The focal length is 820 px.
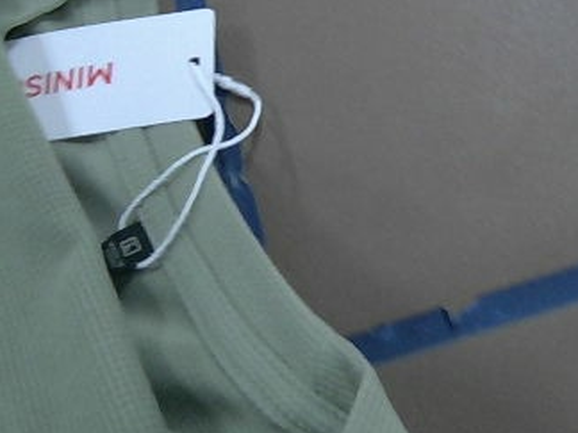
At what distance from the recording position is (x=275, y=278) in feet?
0.76

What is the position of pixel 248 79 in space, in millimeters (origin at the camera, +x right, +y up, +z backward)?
(-13, 43, -262)

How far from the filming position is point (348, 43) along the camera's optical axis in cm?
25.9

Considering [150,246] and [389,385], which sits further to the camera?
[150,246]

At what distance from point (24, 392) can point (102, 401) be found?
0.93 inches

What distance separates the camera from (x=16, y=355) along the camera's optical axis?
22.9 centimetres

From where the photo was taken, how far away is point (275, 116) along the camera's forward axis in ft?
0.84

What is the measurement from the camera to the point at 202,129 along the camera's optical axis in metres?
0.26

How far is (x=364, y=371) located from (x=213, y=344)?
47 millimetres

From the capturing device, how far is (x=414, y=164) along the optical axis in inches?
9.50

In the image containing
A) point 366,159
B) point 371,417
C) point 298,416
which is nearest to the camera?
point 371,417

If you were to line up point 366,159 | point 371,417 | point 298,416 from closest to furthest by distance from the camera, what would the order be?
point 371,417, point 298,416, point 366,159

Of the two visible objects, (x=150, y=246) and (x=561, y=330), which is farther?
(x=150, y=246)

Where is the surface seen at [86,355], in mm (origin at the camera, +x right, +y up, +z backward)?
(-50, -35, -220)

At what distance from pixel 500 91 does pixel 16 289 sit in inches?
5.83

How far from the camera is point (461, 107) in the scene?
24.4 centimetres

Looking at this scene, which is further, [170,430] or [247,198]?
[247,198]

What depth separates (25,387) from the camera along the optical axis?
0.735 feet

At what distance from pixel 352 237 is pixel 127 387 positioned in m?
0.07

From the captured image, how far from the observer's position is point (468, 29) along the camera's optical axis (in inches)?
9.92

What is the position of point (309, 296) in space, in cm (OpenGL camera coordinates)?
(0.6, -2.2, -23.4)

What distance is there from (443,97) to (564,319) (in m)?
0.07

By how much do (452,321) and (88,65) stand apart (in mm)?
141
